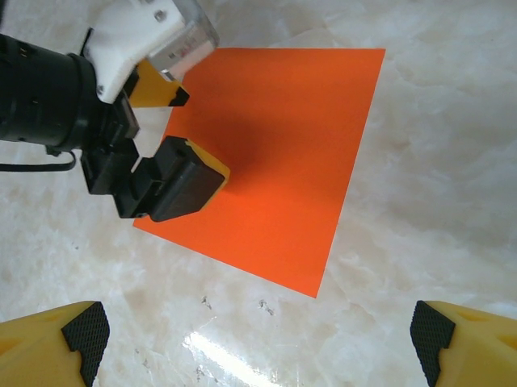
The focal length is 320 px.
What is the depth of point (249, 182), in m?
0.271
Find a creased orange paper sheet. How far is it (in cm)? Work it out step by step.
Position in the image: (279, 113)
Opposite edges: (224, 262), (295, 49)
Size in the image = sqrt((295 - 224)**2 + (262 - 49)**2) = 225 px
True size ~ 19.5 cm
Distance = focal length * true size / size in the image = 320 * 19.5 / 225 = 27.7 cm
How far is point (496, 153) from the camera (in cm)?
19.8
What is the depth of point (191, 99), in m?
0.321
